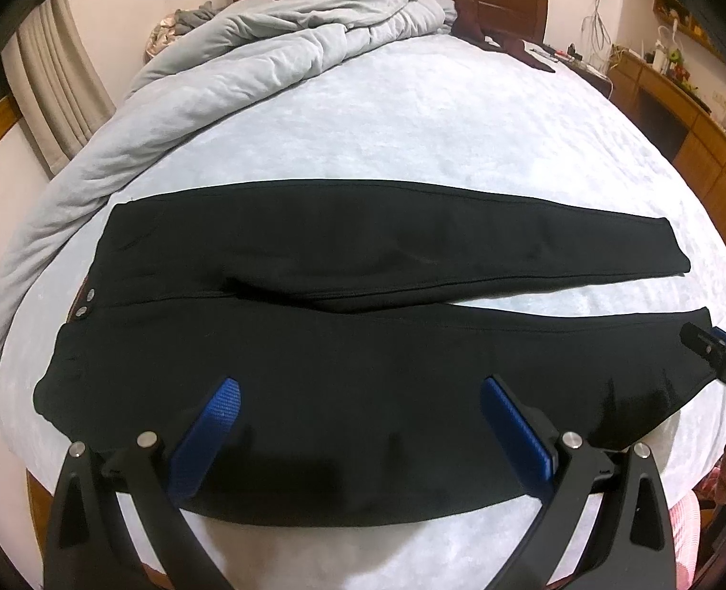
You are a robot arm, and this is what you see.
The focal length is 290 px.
The point at (439, 335) lies at roughly 230 mm from the camera.
Seen from the camera, of the grey quilt @ (245, 76) and the black pants @ (340, 329) the further one is the grey quilt.
Relative to the camera, the point at (494, 443) sits at a depth of 183 mm.
